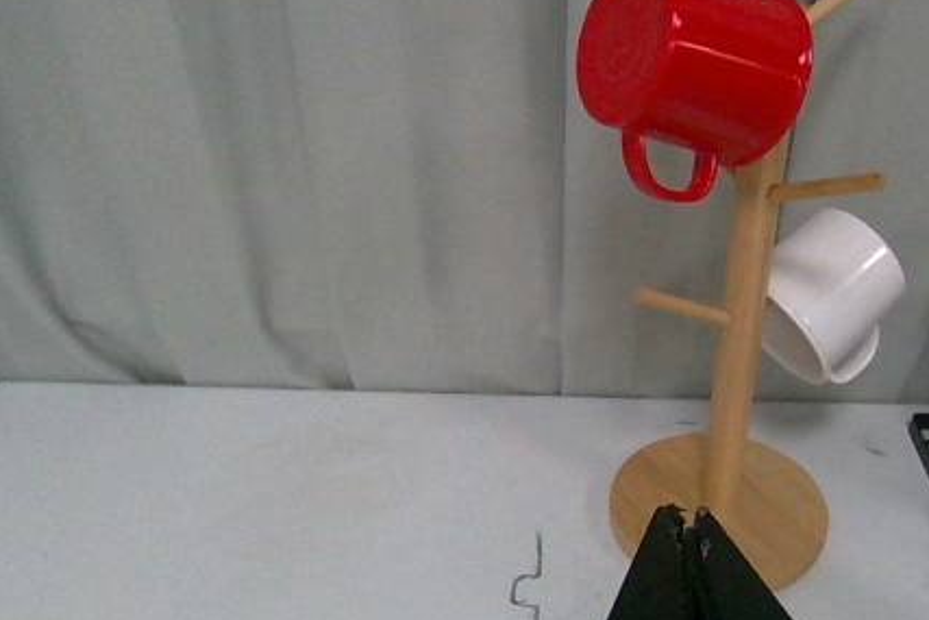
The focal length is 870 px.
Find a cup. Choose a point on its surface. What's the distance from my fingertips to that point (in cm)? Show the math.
Where the fingertips would meet: pixel (663, 514), depth ≈ 10.2 cm
Cup: pixel (697, 62), depth ≈ 31.6 cm
Forward = object depth - fingertip depth = 31.6 - 10.2 = 21.4 cm
Right of the fingertips ≈ 3.1 cm
Down from the fingertips ≈ -11.9 cm
Straight-line distance = sqrt(forward^2 + right^2 + down^2) = sqrt(21.4^2 + 3.1^2 + (-11.9)^2) = 24.7 cm
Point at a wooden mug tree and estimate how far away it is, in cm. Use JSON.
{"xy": [764, 497], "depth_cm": 50.4}
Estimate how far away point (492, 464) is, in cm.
54.5
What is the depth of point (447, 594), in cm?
45.8
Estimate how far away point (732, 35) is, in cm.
32.2
